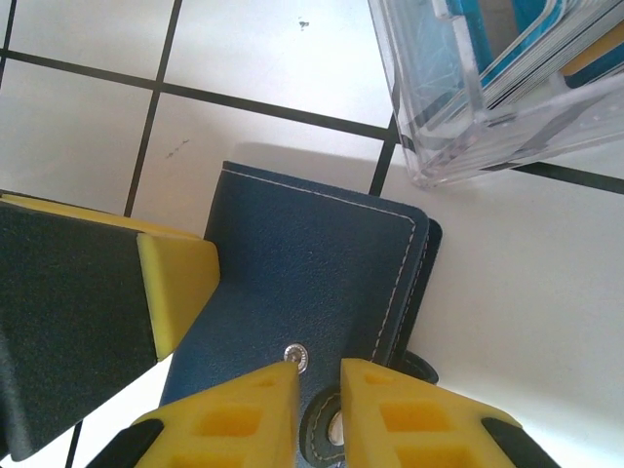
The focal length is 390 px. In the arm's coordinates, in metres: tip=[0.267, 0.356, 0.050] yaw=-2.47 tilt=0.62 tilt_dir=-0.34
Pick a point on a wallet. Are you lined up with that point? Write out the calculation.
Wallet: at (326, 265)
Spot straight below the gripper: (342, 360)
Gap right in the picture: about -0.004 m
Gap up in the picture: about 0.027 m
Picture right, in the arm's axes = (cos(yaw), sin(yaw)) = (cos(-2.47), sin(-2.47)) = (-0.783, -0.622)
Picture up, in the arm's axes = (-sin(yaw), cos(yaw)) = (0.622, -0.783)
Move = gap right * picture right + gap up * picture up = -0.004 * (-0.783, -0.622) + 0.027 * (0.622, -0.783) = (0.020, -0.019) m
New position = tip + move = (0.267, 0.356) + (0.020, -0.019) = (0.287, 0.337) m
Length of the move = sqrt(0.020^2 + (-0.019)^2) = 0.028 m
Lined up (within 0.02 m)? 0.028 >= 0.02, so no
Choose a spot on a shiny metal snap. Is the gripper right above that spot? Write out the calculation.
Shiny metal snap: at (295, 353)
Spot straight below the gripper: (342, 360)
Gap right in the picture: about -0.015 m
Gap up in the picture: about 0.000 m
Picture right, in the arm's axes = (cos(yaw), sin(yaw)) = (cos(-2.47), sin(-2.47)) = (-0.783, -0.622)
Picture up, in the arm's axes = (-sin(yaw), cos(yaw)) = (0.622, -0.783)
Move = gap right * picture right + gap up * picture up = -0.015 * (-0.783, -0.622) + 0.000 * (0.622, -0.783) = (0.012, 0.009) m
New position = tip + move = (0.267, 0.356) + (0.012, 0.009) = (0.279, 0.365) m
Length of the move = sqrt(0.012^2 + 0.009^2) = 0.015 m
Lined up (within 0.02 m)? 0.015 < 0.02, so yes
